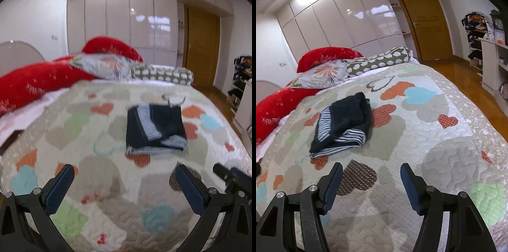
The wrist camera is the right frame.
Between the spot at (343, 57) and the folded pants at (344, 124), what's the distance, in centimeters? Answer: Straight line: 88.3 cm.
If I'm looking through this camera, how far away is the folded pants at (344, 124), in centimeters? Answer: The depth is 24.6 cm.
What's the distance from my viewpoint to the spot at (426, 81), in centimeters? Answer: Roughly 36.0 cm from the viewpoint.
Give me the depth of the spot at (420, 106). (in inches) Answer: Roughly 11.0 in from the viewpoint.
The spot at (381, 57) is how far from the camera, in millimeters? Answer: 639 mm.
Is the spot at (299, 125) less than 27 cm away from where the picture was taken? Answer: no
